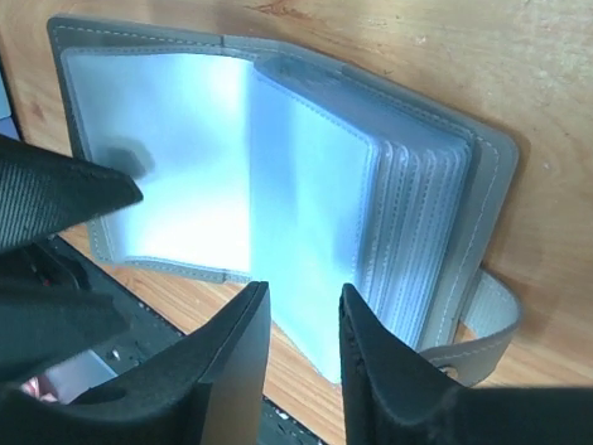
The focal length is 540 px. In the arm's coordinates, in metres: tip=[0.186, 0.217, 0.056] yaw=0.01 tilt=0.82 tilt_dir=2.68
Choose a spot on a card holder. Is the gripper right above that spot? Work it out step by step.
Card holder: at (265, 140)
Going straight down, the gripper lands at: (339, 269)
Offset right in the image ≈ -0.039 m
Offset up in the image ≈ 0.027 m
Image right, in the arm's axes = (cos(yaw), sin(yaw)) = (cos(0.01), sin(0.01)) = (1.000, 0.010)
Image up, in the arm's axes = (-sin(yaw), cos(yaw)) = (-0.010, 1.000)
Move = offset right × image right + offset up × image up = -0.039 × (1.000, 0.010) + 0.027 × (-0.010, 1.000) = (-0.039, 0.027) m
Goal = tip + move = (0.186, 0.217) + (-0.039, 0.027) = (0.147, 0.244) m
Length of the move = √((-0.039)² + 0.027²) = 0.047 m
Lined up (within 0.02 m)? 0.047 ≥ 0.02, so no
